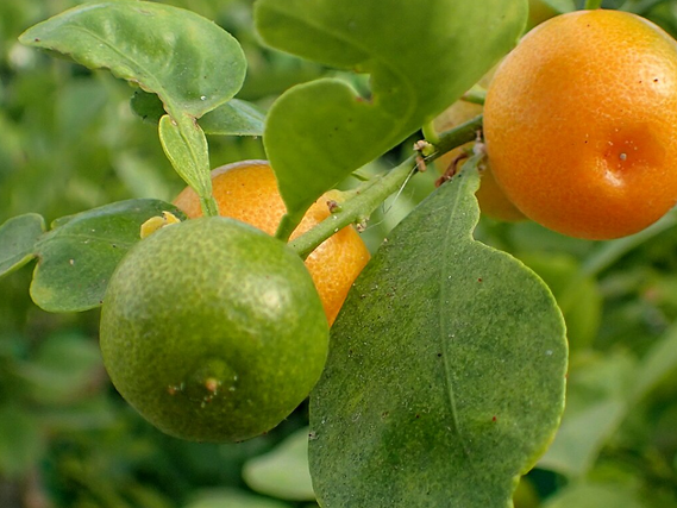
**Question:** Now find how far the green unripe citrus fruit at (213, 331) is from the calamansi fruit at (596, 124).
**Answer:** ~71 mm

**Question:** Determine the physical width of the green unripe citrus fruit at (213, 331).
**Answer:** Roughly 31 mm.

